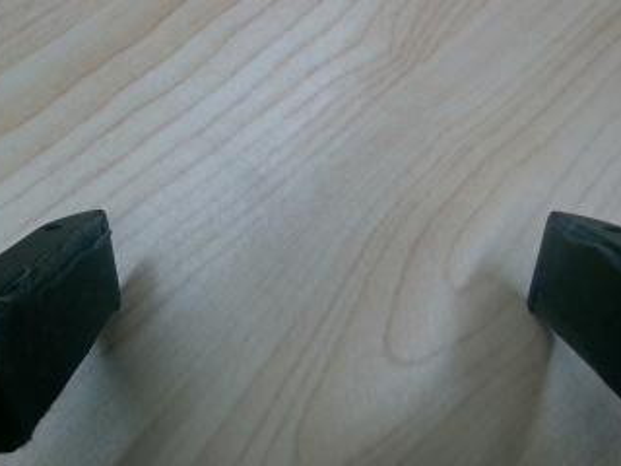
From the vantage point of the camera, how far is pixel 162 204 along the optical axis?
0.340 ft

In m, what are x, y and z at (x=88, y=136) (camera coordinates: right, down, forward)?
(-0.059, -0.026, 0.109)

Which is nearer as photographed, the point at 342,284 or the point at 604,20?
the point at 342,284

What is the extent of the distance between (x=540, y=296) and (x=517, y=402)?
0.023m

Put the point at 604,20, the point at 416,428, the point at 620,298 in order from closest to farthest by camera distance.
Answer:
the point at 620,298 → the point at 416,428 → the point at 604,20

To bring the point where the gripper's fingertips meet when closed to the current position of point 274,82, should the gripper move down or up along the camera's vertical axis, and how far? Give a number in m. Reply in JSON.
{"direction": "up", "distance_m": 0.045}

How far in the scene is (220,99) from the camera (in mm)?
116

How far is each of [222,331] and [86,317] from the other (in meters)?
0.030

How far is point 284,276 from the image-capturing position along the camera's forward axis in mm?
99

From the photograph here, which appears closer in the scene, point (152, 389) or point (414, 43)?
point (152, 389)

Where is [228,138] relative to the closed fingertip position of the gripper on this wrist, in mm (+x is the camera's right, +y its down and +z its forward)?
(-27, -27, 0)

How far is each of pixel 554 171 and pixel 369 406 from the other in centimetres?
7.9

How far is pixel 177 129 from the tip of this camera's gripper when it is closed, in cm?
5.0

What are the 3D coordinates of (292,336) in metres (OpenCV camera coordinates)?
(-0.004, 0.023, 0.094)

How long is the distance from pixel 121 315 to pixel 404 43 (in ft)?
0.361

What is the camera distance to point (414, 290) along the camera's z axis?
10.0cm

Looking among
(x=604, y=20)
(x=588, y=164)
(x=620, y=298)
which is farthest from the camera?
(x=604, y=20)

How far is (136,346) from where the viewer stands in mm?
91

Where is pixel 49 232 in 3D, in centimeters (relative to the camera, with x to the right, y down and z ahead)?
(-4.6, 0.0, 7.2)

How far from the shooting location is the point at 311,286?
0.099 m

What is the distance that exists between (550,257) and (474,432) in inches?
1.54

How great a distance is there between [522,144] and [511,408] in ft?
0.226

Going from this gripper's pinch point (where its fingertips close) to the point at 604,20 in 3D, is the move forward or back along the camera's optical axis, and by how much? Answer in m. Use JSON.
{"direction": "forward", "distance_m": 0.025}

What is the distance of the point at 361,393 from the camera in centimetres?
9.0

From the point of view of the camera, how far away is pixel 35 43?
120 mm

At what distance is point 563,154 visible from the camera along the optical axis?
117 mm

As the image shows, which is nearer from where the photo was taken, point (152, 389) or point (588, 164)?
point (152, 389)
